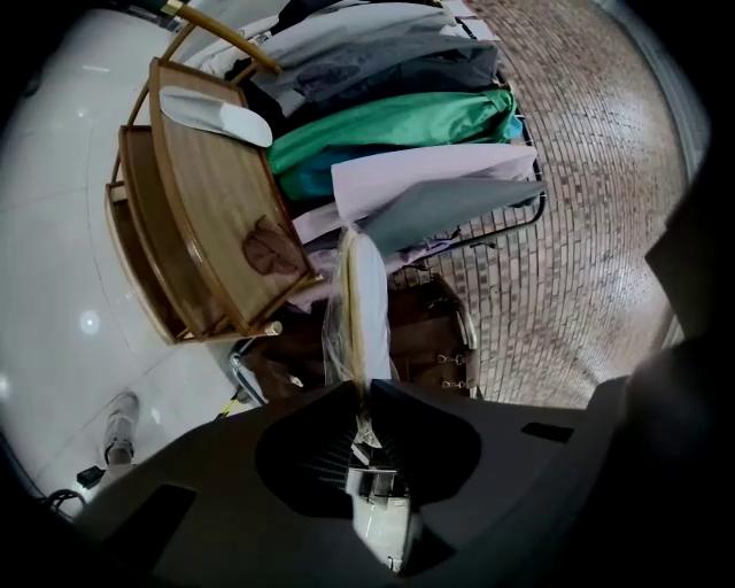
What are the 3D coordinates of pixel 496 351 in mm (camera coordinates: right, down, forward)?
(838, 395, 912)

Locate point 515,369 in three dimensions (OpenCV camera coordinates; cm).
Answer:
(106.3, 56.2, 93.5)

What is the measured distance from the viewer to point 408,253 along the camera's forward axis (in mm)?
480

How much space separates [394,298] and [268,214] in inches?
17.81

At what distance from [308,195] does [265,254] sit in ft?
0.795

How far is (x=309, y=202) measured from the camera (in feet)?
1.643

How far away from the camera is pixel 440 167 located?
0.921ft

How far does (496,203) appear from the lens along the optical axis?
0.292m

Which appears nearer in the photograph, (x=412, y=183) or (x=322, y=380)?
(x=412, y=183)

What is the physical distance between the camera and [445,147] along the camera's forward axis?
0.881 ft

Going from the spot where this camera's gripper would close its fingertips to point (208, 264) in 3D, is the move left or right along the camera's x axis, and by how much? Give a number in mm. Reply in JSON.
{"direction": "left", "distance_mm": 263}

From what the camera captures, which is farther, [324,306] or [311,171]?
[324,306]

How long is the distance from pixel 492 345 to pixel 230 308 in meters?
1.242

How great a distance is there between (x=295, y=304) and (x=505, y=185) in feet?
2.138

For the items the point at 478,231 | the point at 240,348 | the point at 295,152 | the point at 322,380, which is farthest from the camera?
the point at 478,231

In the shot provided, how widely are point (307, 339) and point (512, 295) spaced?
3.363 feet

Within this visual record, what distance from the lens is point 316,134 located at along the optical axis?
0.326 metres

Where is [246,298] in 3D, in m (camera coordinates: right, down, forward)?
(-0.221, 0.015, 0.286)

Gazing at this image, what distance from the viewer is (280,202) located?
15.99 inches

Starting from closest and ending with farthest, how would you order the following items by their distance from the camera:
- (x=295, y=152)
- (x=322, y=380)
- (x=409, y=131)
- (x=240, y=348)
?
(x=409, y=131), (x=295, y=152), (x=322, y=380), (x=240, y=348)

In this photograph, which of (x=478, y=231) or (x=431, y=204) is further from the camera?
(x=478, y=231)

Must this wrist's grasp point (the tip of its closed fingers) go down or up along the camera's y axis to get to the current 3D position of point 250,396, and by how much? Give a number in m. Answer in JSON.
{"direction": "down", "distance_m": 0.444}

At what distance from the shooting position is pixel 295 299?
0.527m

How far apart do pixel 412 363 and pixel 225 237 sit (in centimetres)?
51.6

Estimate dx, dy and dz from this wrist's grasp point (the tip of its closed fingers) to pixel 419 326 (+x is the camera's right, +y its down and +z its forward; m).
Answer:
(0.135, 0.042, 0.324)

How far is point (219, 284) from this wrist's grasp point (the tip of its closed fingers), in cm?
29.0

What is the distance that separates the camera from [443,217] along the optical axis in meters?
0.323
